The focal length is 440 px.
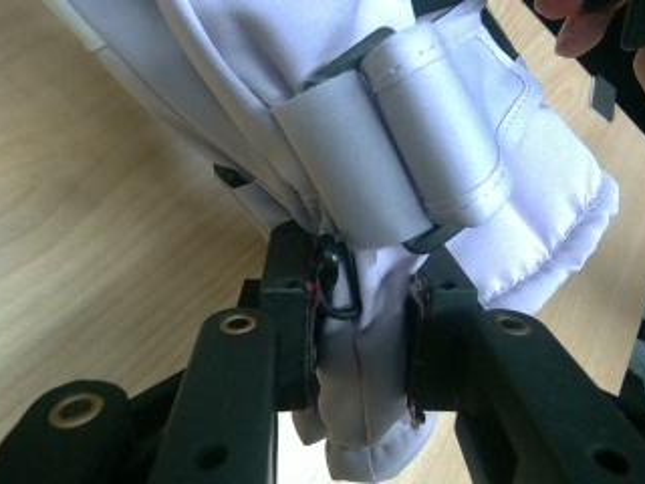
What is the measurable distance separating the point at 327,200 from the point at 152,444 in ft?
0.152

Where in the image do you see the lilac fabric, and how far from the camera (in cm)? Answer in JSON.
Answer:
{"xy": [474, 132], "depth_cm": 6.8}

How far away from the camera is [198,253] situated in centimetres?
17.1

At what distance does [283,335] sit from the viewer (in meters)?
0.078

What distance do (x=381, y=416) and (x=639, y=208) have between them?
318 mm

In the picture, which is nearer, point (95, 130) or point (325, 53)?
point (325, 53)

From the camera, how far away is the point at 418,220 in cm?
7.4

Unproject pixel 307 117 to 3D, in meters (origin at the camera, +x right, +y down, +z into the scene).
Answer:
(-0.002, -0.019, 0.068)

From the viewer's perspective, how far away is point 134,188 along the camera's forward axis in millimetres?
169

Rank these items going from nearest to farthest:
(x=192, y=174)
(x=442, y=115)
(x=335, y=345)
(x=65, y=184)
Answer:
(x=442, y=115) < (x=335, y=345) < (x=65, y=184) < (x=192, y=174)

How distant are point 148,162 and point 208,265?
4.9 cm

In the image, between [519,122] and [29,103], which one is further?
[29,103]

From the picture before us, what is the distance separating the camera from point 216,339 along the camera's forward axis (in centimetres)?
6.7

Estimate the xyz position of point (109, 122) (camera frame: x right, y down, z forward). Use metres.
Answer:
(-0.086, -0.049, 0.174)

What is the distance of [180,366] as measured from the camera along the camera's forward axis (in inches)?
6.00

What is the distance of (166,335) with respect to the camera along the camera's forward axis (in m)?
0.154

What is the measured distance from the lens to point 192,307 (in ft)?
0.531
